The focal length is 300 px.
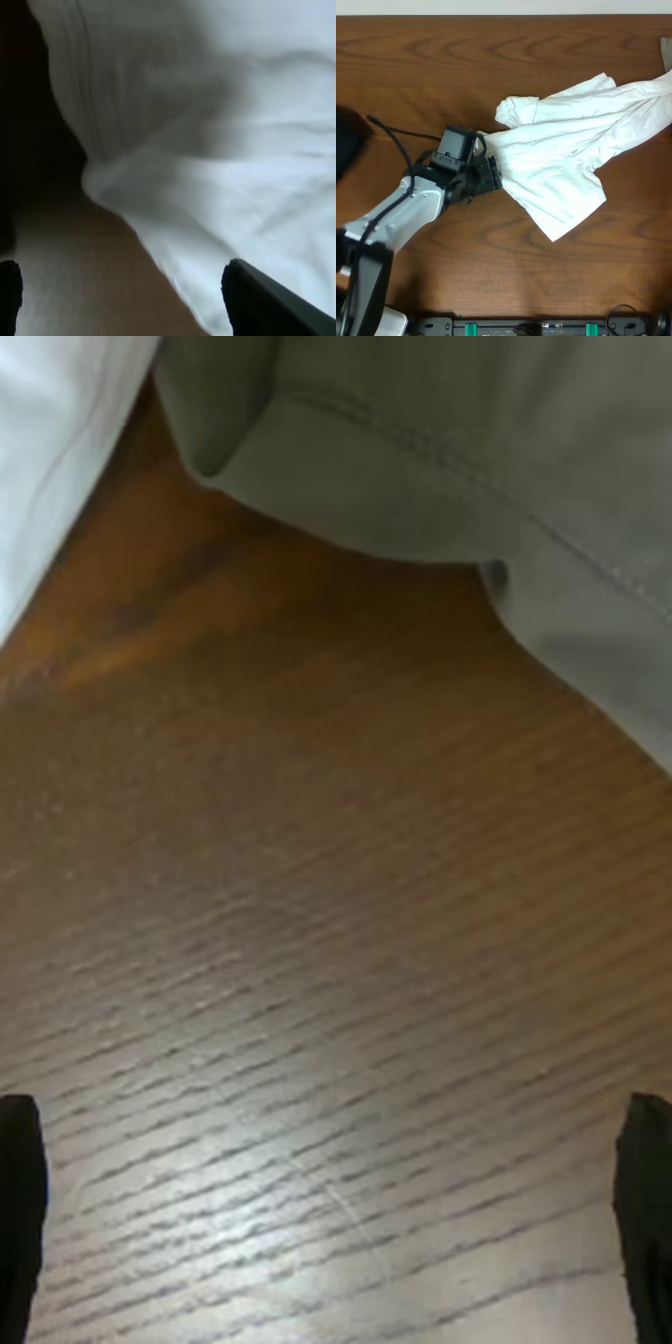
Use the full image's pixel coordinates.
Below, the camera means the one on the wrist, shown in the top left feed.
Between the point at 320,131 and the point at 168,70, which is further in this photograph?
the point at 320,131

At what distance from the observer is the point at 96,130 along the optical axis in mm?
109

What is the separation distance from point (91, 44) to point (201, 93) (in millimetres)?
50

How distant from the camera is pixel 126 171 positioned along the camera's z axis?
0.119 metres

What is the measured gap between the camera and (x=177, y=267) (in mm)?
140

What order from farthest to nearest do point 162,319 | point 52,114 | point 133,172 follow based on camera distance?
point 162,319 > point 133,172 > point 52,114

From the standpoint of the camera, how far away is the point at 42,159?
100 mm

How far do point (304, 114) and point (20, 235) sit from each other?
146 millimetres

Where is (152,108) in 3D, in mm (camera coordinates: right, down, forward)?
(-7, -23, 120)

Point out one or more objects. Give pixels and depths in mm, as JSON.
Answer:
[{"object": "white cloth", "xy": [252, 140], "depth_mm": 149}]

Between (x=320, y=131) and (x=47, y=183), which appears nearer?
(x=47, y=183)

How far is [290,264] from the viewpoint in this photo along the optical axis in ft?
0.609

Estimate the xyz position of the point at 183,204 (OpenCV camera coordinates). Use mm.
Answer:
(6, 16, 135)

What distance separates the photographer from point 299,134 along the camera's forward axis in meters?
0.167

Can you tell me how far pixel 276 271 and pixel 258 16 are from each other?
0.133 m

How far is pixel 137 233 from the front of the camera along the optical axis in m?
0.126

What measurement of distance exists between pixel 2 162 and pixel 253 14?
119mm

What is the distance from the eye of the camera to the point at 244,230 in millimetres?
160
